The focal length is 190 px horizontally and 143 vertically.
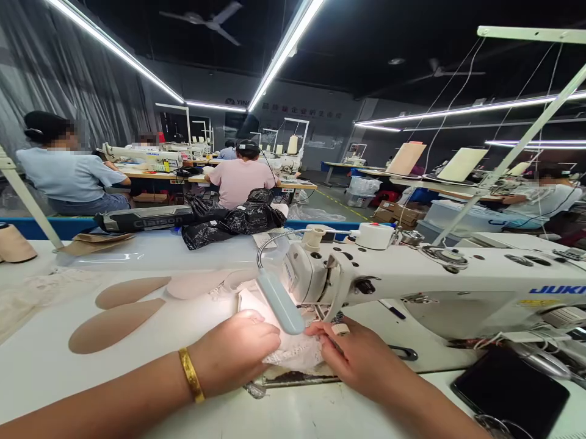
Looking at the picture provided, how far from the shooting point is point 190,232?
49.4 centimetres

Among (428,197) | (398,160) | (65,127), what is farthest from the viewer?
(428,197)

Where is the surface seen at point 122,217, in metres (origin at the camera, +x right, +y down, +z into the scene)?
(-0.455, -0.007, 0.443)

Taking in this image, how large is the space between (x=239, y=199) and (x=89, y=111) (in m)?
3.662

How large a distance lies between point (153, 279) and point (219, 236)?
201mm

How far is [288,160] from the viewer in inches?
63.66

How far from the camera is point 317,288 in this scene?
214mm

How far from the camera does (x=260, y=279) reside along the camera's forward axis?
0.216m

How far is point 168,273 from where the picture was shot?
14.88 inches

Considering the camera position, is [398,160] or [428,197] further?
[428,197]

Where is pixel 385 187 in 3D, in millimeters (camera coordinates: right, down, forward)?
(1541, -721, 3503)

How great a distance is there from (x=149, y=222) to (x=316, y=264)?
1.707 ft

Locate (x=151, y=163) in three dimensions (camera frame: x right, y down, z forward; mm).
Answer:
(-1100, -575, 1323)

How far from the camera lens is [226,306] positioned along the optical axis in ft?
1.100

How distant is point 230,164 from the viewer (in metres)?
1.116

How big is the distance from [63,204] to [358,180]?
3.431 meters

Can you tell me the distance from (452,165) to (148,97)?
6220mm

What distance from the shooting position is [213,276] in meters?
0.394

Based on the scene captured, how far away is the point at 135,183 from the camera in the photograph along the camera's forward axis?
1.355 m

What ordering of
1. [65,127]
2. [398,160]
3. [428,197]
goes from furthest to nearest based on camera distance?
1. [428,197]
2. [65,127]
3. [398,160]

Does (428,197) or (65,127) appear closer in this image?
(65,127)

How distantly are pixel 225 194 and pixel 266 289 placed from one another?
1117 millimetres
